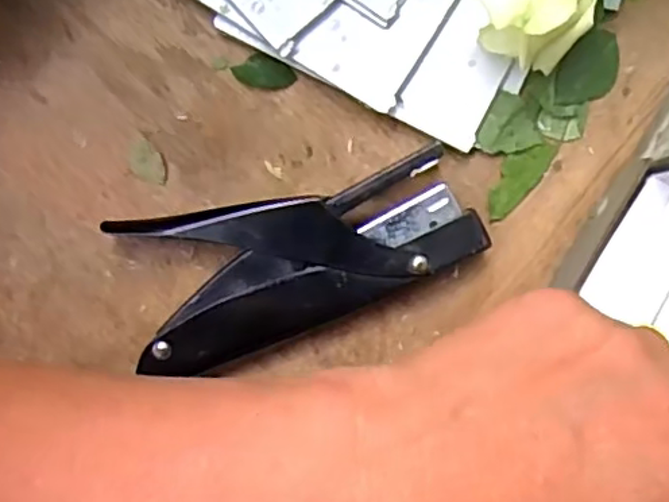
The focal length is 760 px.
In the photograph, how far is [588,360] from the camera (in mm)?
182

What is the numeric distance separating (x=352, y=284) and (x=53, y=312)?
0.134m

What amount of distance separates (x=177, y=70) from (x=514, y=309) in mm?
198

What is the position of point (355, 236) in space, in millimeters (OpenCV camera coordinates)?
(8, -6, 303)

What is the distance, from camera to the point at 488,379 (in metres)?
0.182

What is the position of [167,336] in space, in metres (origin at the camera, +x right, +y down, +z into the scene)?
(-0.068, 0.035, 0.309)

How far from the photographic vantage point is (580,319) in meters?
0.191

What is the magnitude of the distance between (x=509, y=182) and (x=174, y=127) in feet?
0.477

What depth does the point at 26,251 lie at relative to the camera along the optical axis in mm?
329

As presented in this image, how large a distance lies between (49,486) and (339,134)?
20.0cm

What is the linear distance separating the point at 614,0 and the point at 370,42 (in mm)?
104

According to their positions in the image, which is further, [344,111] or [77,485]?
[344,111]

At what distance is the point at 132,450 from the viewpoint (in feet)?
0.571

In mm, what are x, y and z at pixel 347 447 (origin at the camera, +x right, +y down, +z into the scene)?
(3, 44, 171)

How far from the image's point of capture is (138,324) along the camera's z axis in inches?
13.02

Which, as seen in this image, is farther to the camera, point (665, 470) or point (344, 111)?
point (344, 111)

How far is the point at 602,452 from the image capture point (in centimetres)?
17.2

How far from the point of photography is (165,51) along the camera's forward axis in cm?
32.8

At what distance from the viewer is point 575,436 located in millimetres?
174

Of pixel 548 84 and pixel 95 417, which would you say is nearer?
pixel 95 417

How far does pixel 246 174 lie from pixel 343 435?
0.178m
